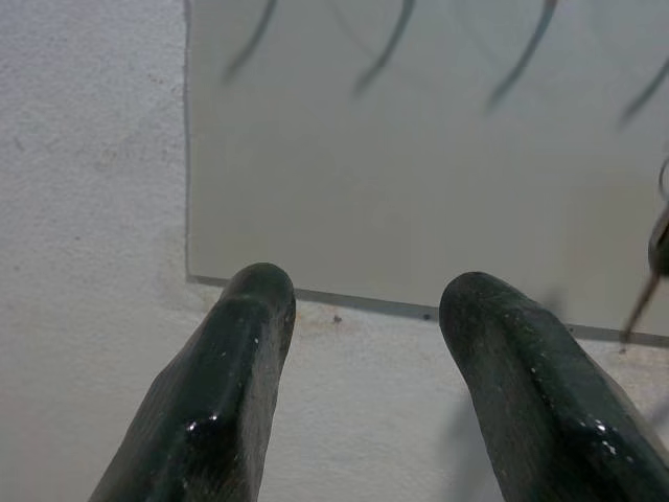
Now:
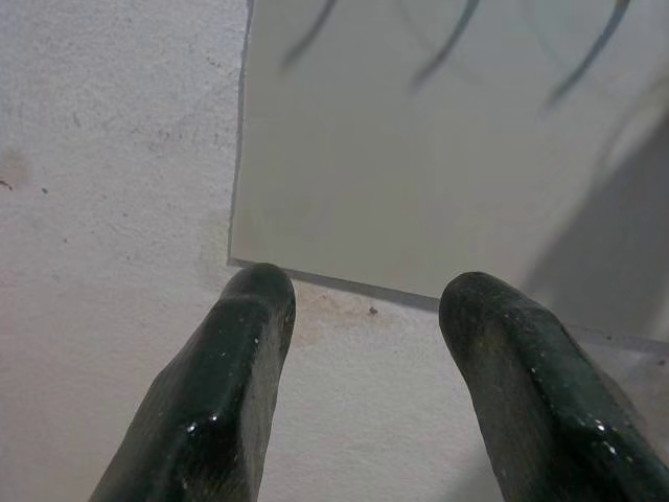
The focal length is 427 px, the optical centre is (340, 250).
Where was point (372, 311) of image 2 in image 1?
[337, 319]
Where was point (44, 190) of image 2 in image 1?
out of view
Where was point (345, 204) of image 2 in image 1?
[300, 214]
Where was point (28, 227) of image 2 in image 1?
out of view
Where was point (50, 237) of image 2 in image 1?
[1, 266]
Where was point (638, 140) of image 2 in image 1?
[579, 135]
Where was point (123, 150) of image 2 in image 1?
[70, 172]
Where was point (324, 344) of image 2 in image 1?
[291, 356]
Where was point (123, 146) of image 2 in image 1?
[70, 168]
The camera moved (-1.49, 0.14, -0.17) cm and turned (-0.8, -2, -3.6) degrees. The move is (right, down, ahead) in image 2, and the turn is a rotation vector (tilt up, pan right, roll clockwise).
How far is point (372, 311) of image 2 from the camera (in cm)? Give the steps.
In image 1: (337, 319)
Lens distortion: small
With the camera's turn undone = (337, 319) rotated by (0.8, 2, 3.6) degrees = (348, 313)
Disparity in x = 348 - 372 = -24 px
Pixels from centre = 348 - 340 = 8 px
Depth = (focal length * move right - pixels from centre * move ahead) / disparity = (427 * (-1.49) - 8 * (-0.17)) / (-24) = (-636.23 - (-1.36)) / (-24) = -634.87 / (-24) = 26.5 cm
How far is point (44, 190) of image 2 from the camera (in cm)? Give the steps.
In image 1: out of view, so can't triangulate
Depth by eye ≈ 25.9 cm
